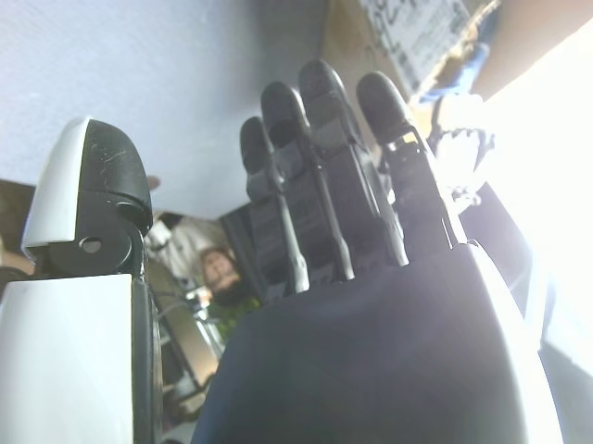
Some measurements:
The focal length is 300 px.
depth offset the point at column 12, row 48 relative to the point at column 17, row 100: -3.6 centimeters.
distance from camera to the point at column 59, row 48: 19.9 centimeters.
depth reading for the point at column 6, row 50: 18.1 centimeters.
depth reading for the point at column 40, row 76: 21.1 centimeters.
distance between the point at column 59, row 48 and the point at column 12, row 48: 2.6 centimeters.
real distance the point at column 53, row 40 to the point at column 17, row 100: 6.4 centimeters.
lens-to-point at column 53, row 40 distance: 19.1 centimeters.
